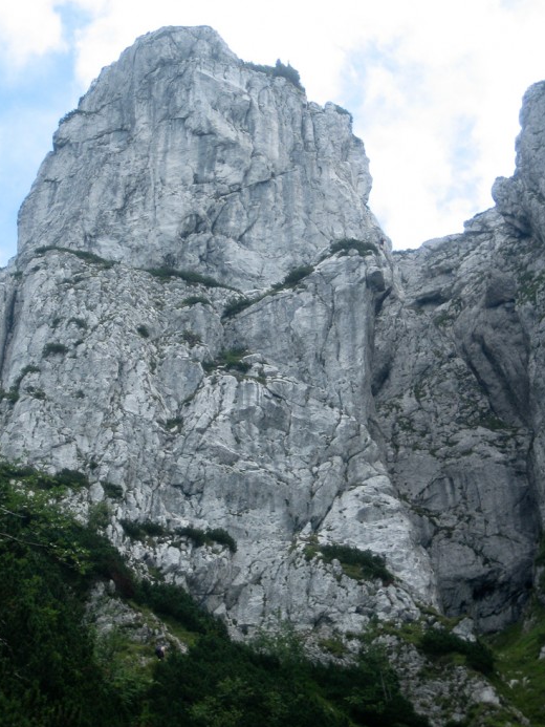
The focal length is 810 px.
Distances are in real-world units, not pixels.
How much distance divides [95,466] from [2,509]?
35999mm

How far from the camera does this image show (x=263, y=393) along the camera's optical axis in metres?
69.6

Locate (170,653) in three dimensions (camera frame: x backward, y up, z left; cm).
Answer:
(-4232, -1504, 531)

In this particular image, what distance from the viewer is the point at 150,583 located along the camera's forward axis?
2059 inches

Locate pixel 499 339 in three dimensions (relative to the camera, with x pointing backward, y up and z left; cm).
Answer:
(-7925, 235, -2212)

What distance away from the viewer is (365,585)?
5514 centimetres

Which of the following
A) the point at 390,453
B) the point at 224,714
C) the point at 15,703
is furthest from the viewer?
the point at 390,453

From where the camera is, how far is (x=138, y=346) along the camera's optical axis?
70778mm

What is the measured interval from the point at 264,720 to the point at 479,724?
13407 millimetres

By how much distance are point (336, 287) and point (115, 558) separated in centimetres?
3858

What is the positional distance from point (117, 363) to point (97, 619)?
1117 inches

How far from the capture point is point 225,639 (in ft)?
159

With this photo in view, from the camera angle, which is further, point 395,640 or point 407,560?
point 407,560

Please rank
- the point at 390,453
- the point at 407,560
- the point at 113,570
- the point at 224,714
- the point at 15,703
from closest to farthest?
1. the point at 15,703
2. the point at 224,714
3. the point at 113,570
4. the point at 407,560
5. the point at 390,453

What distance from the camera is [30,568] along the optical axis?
127 ft

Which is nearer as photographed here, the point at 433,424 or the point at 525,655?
the point at 525,655

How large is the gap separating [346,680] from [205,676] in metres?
9.68

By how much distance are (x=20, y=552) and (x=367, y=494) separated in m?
31.1

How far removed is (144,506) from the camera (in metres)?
59.1

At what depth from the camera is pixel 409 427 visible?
78.0 meters

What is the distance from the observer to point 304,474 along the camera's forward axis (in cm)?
6557

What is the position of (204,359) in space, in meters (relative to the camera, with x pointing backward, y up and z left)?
(-73.02, 0.37, 6.07)

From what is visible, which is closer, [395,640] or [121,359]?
[395,640]
